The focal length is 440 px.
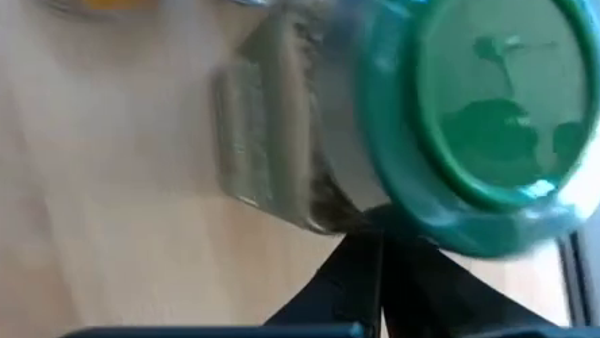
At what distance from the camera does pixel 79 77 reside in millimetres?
133

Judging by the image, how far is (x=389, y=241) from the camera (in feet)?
0.291

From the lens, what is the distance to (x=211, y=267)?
0.488 ft

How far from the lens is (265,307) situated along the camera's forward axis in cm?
15.6

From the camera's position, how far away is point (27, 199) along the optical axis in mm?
170

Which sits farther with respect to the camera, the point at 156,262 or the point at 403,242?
the point at 156,262

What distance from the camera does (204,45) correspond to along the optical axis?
14.5 centimetres

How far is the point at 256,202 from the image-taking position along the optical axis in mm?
133

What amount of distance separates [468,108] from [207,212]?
9.8cm

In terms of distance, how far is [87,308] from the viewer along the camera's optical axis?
13.7cm

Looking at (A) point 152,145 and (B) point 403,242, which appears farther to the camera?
(A) point 152,145

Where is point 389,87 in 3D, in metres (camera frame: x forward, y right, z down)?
(0.072, 0.015, -0.014)

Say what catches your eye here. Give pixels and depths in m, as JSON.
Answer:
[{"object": "glossy round green lid", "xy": [493, 91], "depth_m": 0.074}]

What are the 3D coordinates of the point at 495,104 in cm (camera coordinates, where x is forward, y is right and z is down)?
(7.4, 3.4, -1.1)

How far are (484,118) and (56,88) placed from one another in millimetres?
118

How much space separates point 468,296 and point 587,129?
1.62 inches

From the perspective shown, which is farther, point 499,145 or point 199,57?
point 199,57

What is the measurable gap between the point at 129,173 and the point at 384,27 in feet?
0.321
